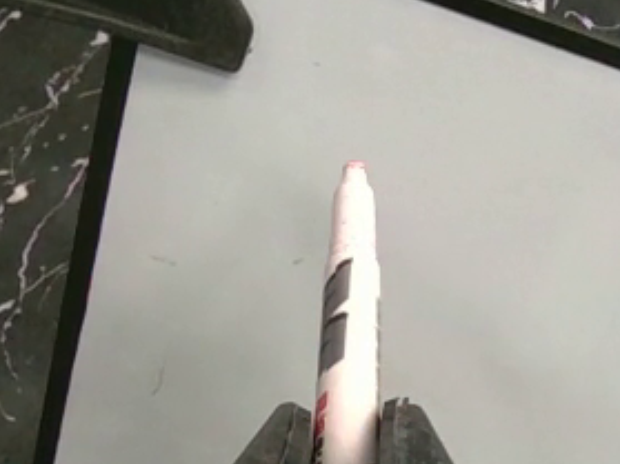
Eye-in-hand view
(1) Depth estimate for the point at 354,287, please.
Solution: Approximately 16.3 centimetres.
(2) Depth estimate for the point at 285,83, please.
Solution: Approximately 22.8 centimetres.
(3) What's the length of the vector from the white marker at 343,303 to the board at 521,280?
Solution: Approximately 9.8 centimetres.
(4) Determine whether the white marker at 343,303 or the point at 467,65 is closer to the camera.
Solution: The white marker at 343,303.
